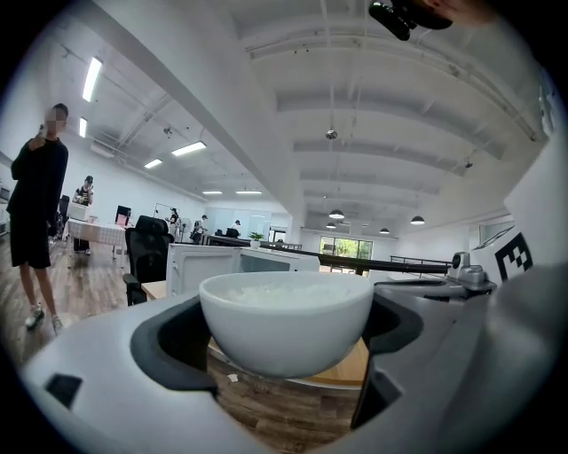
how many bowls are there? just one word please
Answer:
one
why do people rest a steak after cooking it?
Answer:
so it keeps more of its juices
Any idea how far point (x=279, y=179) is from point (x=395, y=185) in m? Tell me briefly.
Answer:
The actual distance between point (x=279, y=179) and point (x=395, y=185) is close to 4.00 meters.
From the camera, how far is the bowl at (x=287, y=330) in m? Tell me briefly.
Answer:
From the viewpoint of this photo, the bowl at (x=287, y=330) is 0.05 meters away.
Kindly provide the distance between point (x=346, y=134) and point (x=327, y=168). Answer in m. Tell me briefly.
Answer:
Measured point to point, point (x=346, y=134) and point (x=327, y=168) are 1.50 meters apart.
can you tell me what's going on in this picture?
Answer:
a gripper is around a white bowl in a big, bright room with a wood-look floor, while a person in dark clothes stands off to the left and others are in the background.
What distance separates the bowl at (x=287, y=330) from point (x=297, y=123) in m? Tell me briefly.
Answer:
The distance separating the bowl at (x=287, y=330) and point (x=297, y=123) is roughly 3.49 meters.
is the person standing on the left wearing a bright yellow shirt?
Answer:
no, it's a dark top
